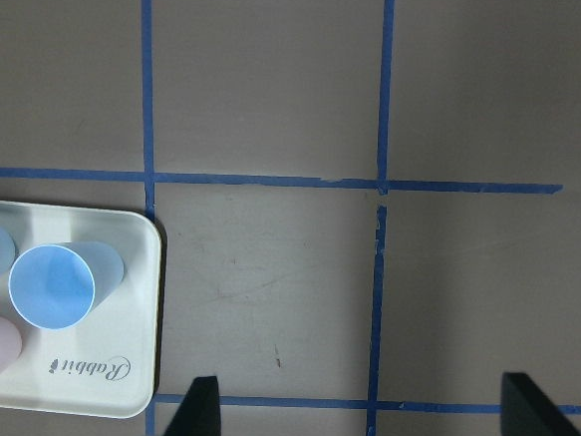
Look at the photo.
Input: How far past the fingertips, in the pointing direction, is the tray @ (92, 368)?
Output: Close to 32.2 centimeters.
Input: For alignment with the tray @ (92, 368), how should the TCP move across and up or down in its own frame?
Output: You'd move 26.3 centimeters left and 14.2 centimeters down.
